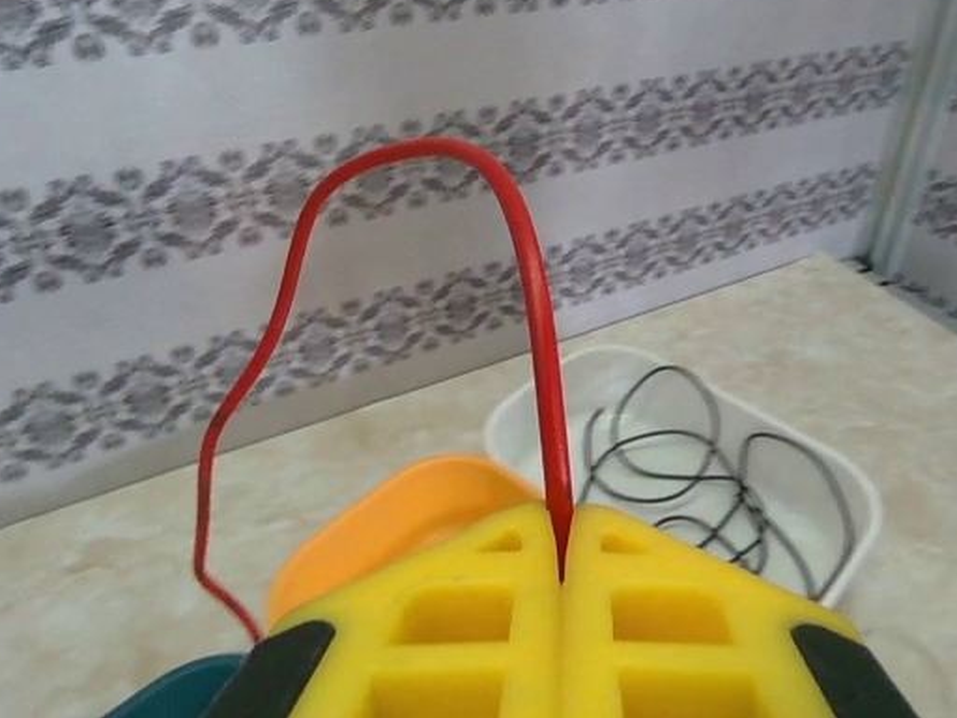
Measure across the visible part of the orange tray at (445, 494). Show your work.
Actual size ≈ 14.2 cm
Edges: (279, 575), (504, 468)
Size in pixels = √((504 − 279)² + (575 − 468)²) = 249 px
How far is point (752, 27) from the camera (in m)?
0.628
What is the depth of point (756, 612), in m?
0.066
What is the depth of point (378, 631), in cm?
6.3
